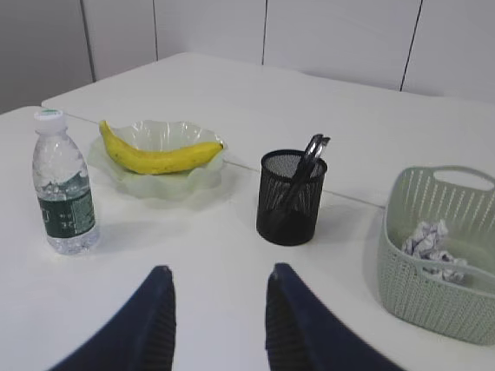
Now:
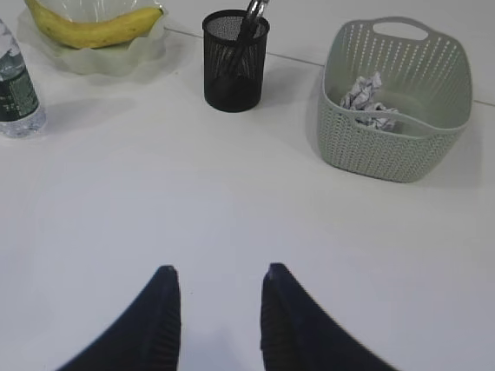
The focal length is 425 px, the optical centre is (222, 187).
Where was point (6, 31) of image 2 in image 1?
[79, 156]
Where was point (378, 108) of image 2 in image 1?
[444, 256]
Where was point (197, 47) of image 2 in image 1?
[252, 179]
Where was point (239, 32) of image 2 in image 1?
[296, 170]
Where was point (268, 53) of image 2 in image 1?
[324, 191]
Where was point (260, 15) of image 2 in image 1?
[318, 156]
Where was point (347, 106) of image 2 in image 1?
[410, 251]
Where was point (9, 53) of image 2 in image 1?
[79, 175]
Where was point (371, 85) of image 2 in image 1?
[435, 232]
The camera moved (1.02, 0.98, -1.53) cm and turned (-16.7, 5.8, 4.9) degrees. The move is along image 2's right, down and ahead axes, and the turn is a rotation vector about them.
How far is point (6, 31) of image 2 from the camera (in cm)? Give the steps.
In image 1: (79, 156)
Lens distortion: small
With the camera's turn undone = (79, 156) rotated by (16.7, -5.8, -4.9) degrees = (10, 37)
Disparity in y = 37 − 31 = 6 px, too small to triangulate
Depth ≈ 46.6 cm
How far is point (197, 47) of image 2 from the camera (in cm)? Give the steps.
In image 1: (252, 179)
Lens distortion: small
With the camera's turn undone = (252, 179) rotated by (16.7, -5.8, -4.9) degrees = (203, 50)
Disparity in x = 203 − 197 = 6 px, too small to triangulate
Depth ≈ 68.5 cm
